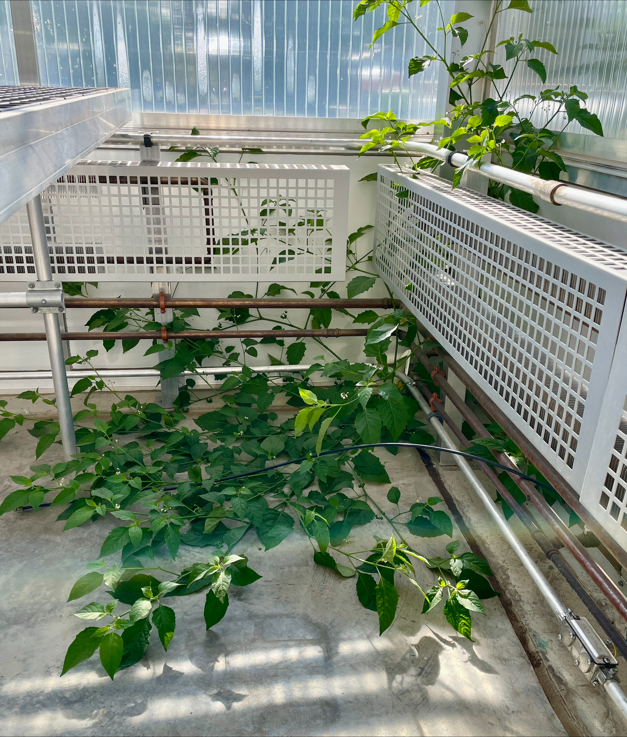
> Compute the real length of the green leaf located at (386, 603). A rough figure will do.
12 centimetres.
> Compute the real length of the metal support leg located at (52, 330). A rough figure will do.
71 centimetres.
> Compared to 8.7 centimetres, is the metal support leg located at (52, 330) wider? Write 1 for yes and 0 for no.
0
